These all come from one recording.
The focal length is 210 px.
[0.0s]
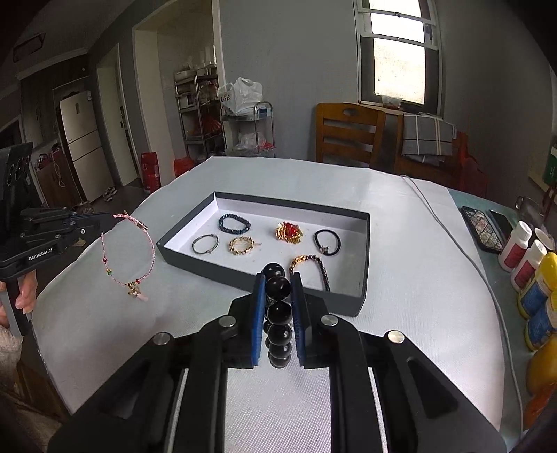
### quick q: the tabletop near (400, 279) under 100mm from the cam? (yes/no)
No.

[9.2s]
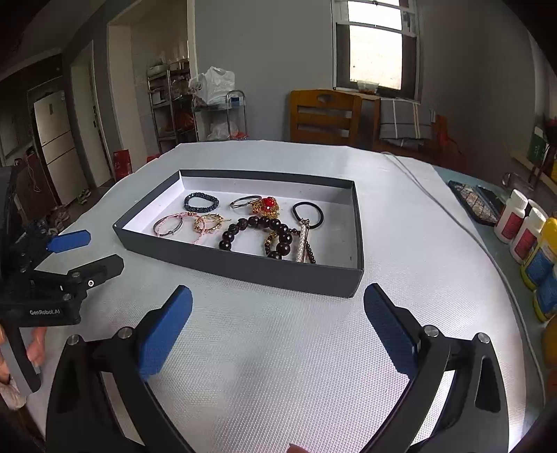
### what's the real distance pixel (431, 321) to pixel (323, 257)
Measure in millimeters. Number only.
136

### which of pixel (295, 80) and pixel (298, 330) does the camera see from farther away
pixel (295, 80)

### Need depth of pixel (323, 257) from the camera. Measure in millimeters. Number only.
225

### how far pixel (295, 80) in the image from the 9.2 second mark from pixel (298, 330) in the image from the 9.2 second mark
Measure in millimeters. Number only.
1289

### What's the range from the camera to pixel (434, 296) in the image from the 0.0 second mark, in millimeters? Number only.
224

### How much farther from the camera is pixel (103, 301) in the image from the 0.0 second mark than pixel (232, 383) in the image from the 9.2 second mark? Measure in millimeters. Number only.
117

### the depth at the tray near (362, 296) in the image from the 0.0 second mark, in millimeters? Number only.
197

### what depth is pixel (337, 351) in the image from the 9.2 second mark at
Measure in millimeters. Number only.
145

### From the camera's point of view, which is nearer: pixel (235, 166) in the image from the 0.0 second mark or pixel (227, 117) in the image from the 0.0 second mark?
pixel (235, 166) in the image from the 0.0 second mark

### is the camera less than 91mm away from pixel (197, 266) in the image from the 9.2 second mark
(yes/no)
No.

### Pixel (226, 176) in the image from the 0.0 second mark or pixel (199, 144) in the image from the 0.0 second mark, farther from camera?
pixel (199, 144) in the image from the 0.0 second mark

